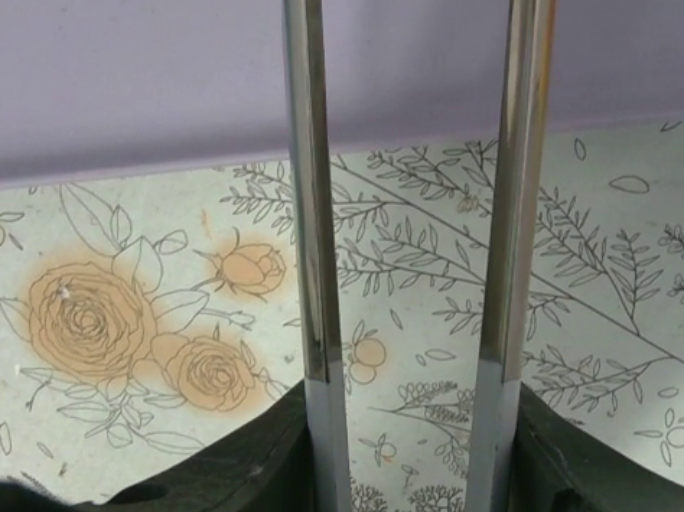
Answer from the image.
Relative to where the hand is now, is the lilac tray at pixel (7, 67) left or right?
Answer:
left
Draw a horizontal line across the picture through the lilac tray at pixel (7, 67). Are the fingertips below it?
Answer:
yes
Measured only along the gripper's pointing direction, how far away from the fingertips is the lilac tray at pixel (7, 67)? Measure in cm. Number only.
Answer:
7.2
